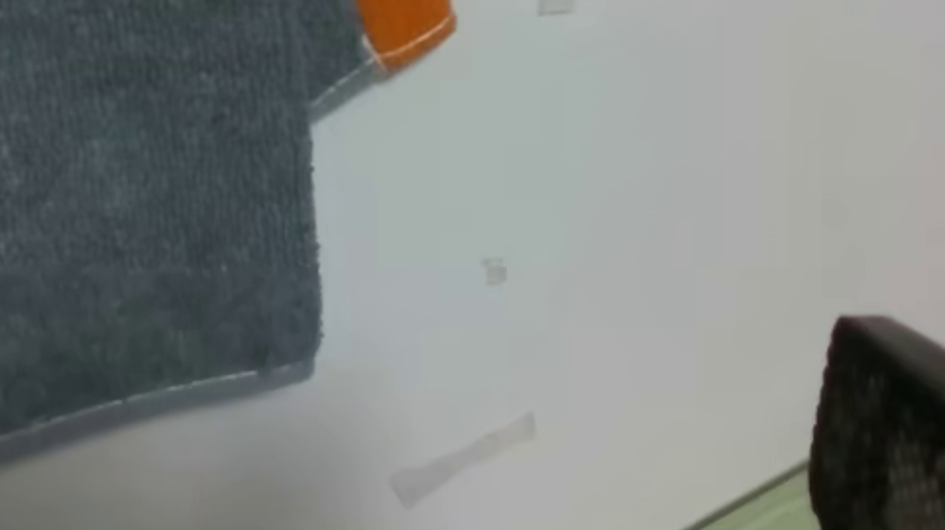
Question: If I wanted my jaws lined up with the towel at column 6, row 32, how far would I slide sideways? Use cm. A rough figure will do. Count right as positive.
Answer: -6

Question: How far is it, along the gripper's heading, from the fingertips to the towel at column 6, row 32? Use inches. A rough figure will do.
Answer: 5

